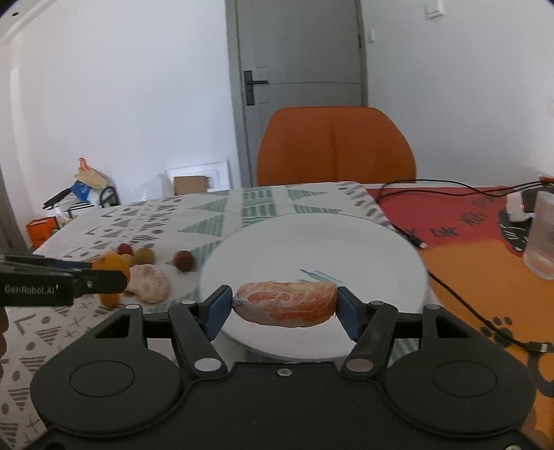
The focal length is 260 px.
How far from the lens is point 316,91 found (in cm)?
148.1

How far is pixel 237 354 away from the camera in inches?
7.38

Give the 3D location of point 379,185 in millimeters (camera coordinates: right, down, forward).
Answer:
(203, -92, 522)

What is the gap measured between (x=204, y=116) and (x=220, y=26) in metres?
0.634

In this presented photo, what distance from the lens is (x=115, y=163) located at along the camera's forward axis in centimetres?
158.2

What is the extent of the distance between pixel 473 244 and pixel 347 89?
1.509m

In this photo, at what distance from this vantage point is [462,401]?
0.119 ft

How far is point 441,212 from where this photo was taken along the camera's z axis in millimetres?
395

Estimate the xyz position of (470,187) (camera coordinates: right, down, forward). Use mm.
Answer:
(438, -98, 489)

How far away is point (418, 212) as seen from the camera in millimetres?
400

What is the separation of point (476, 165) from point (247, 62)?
4.575ft

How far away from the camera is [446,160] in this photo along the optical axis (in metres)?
0.843

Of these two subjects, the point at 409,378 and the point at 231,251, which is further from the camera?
the point at 231,251

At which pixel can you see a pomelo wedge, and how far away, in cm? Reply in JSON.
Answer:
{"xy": [285, 303], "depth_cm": 11.7}

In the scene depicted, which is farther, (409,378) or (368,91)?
(368,91)

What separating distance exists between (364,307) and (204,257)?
248 mm

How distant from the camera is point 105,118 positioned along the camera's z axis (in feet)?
4.673

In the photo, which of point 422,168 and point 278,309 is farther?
point 422,168
